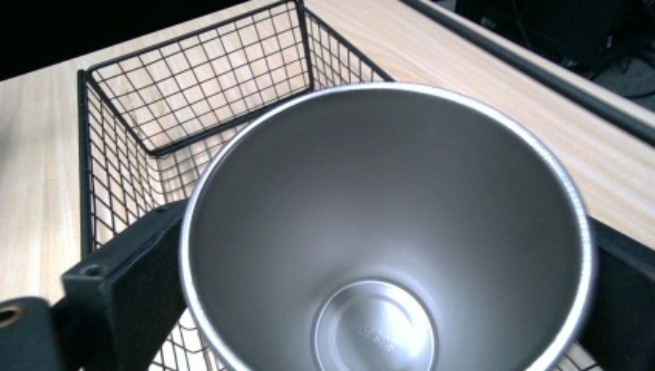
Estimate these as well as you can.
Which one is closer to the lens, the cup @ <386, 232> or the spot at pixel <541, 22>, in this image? cup @ <386, 232>
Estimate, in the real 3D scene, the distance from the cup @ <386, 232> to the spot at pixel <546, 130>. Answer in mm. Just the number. 191
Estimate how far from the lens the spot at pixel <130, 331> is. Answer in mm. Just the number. 62
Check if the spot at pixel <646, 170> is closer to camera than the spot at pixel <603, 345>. Nope.
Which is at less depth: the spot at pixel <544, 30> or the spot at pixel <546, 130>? spot at pixel <546, 130>
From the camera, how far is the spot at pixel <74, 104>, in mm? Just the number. 324
